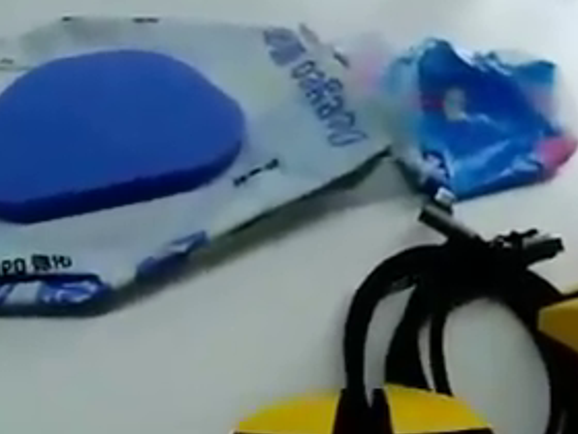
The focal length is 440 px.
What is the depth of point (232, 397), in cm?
11.4
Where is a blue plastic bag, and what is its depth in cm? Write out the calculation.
Pixel: (477, 116)
Opposite edges: (463, 52), (498, 191)
Apparent size = √((498 - 463)² + (191 - 52)²) = 143 px
Physical size ≈ 7.1 cm
Depth = focal length · physical size / apparent size = 440 · 7.1 / 143 = 21.8 cm
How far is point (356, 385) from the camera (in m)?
0.123
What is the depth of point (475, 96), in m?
0.223
